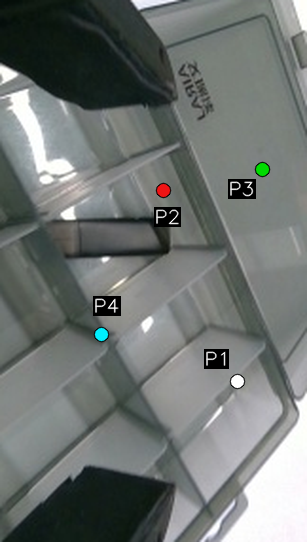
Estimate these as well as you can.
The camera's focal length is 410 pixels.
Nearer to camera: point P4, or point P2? point P4
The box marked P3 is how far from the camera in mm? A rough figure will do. 234
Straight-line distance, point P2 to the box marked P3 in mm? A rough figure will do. 72
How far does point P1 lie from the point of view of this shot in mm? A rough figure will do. 232
